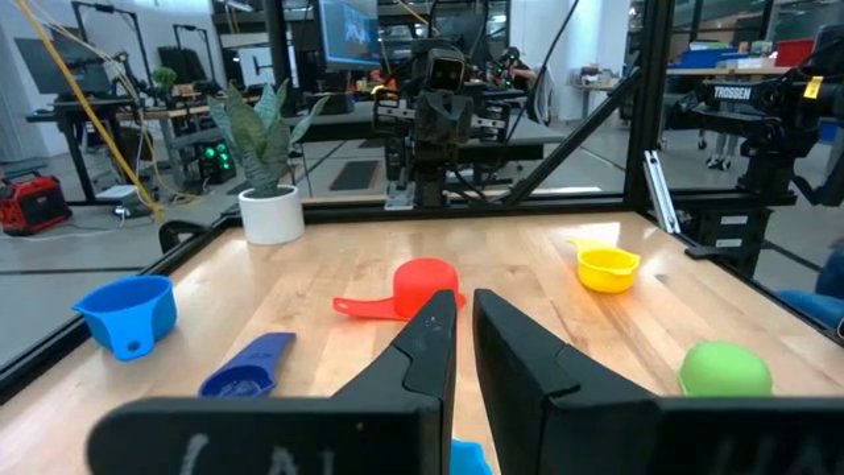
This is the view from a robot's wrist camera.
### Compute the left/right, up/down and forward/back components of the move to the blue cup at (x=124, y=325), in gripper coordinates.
29.6cm to the left, 15.5cm down and 25.2cm forward

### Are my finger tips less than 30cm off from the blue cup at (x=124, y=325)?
nope

